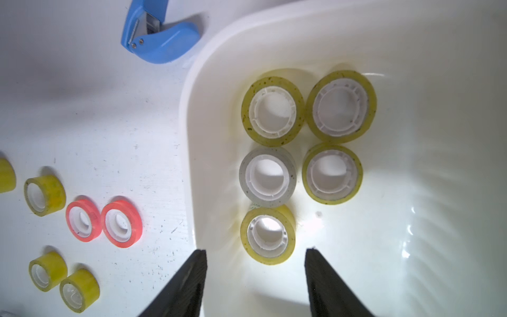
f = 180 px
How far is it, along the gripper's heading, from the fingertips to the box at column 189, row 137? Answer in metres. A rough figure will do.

Approx. 0.03m

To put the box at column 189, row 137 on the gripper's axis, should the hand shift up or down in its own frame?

Up

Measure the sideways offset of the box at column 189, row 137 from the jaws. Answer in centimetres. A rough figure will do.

Left: 4cm

